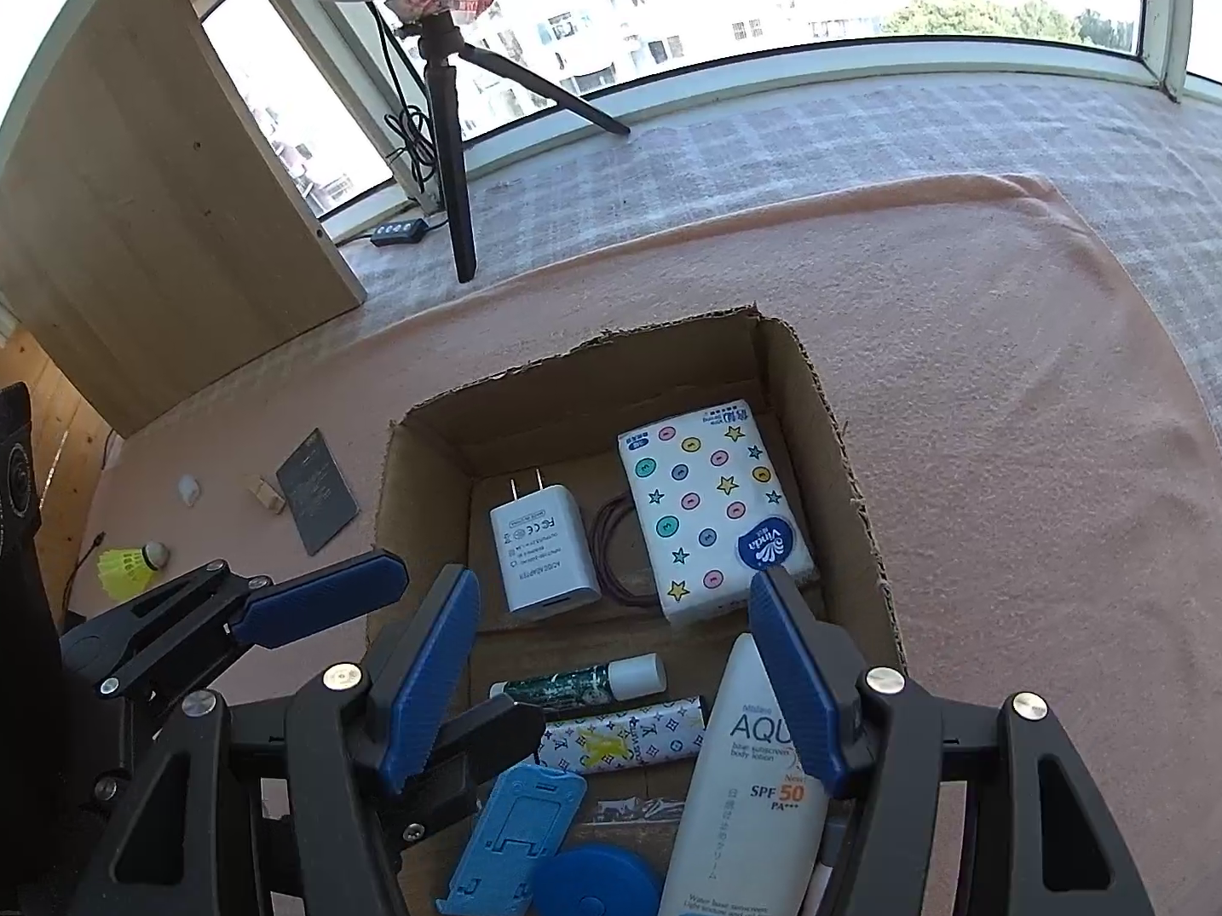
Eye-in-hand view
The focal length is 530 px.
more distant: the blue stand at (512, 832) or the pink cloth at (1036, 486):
the pink cloth
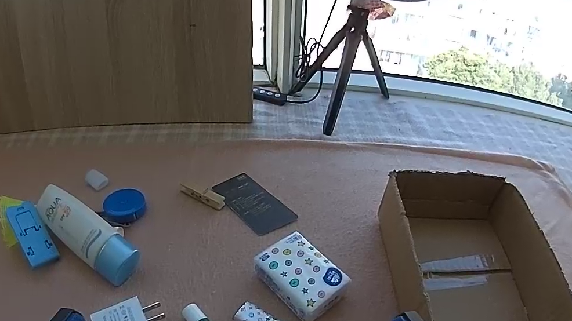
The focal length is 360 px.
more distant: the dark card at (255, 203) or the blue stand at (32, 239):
the dark card
